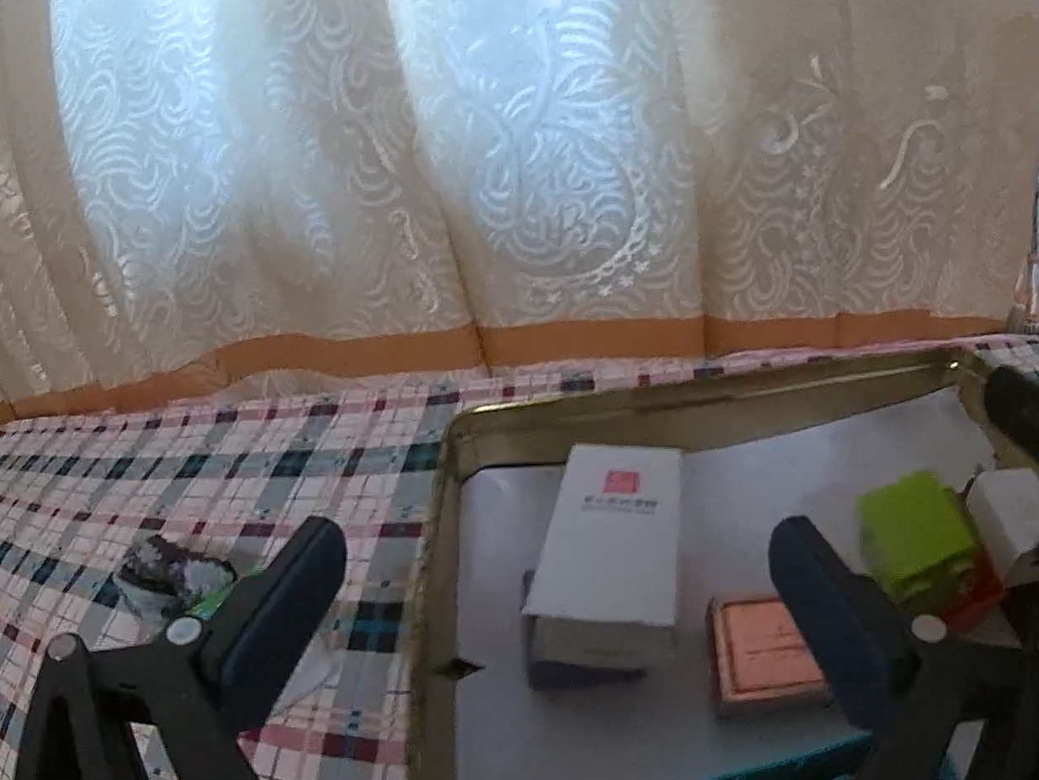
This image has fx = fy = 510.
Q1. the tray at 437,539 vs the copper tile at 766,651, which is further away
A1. The tray lies farther out.

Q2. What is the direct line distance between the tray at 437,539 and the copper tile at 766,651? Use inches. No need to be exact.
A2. About 5 inches, straight-line.

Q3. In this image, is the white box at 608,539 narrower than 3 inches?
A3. yes

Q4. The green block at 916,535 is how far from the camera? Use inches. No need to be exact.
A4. The depth is 5 inches.

